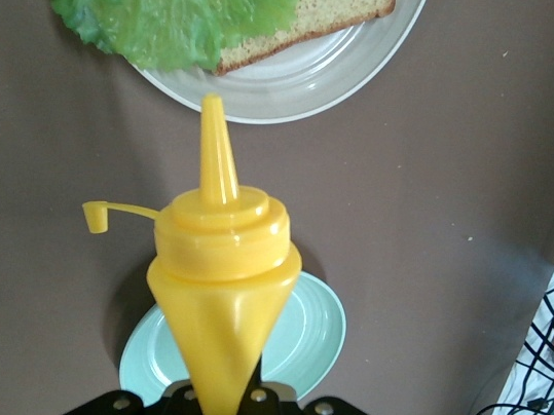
**Check whether the point at [205, 394] lies at a greater depth than the point at [490, 228].**
no

**So how far away from us is the point at [277, 32] in this picture? Give it in inches.**
8.9

**what depth is the point at [11, 27] at
Give it in inches.**
8.0

**What depth would a depth sensor at the camera report for the point at [109, 369]? Give it in inches.**
12.9

**What's the range from the camera to the point at [524, 129]? Give it in inches.**
14.2

**i need the depth for the point at [495, 399]
Give it in inches.**
24.3

